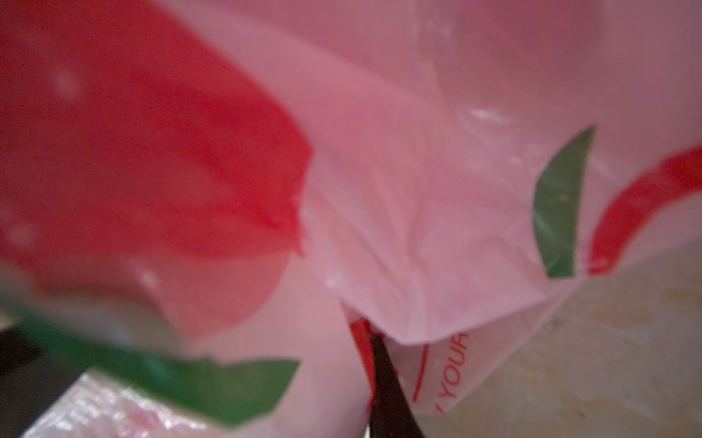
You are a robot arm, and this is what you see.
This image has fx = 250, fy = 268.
Roughly how far is the spot at <593, 331> from the spot at <589, 285> in the actual scene?
Approx. 0.5 in
Distance of the spot at <630, 399> relative to the spot at <575, 386>?
Approx. 0.6 in
What's the as-the-crow-flies distance from the spot at <585, 368> to the spot at <581, 342>?
Approx. 0.3 in
Let me know the depth of the spot at <604, 342>.
Approx. 3.0 in
Depth estimate for the spot at <585, 368>, please.
Approx. 3.1 in
Compute the depth of the spot at <581, 342> in camera coordinates.
Approx. 3.1 in
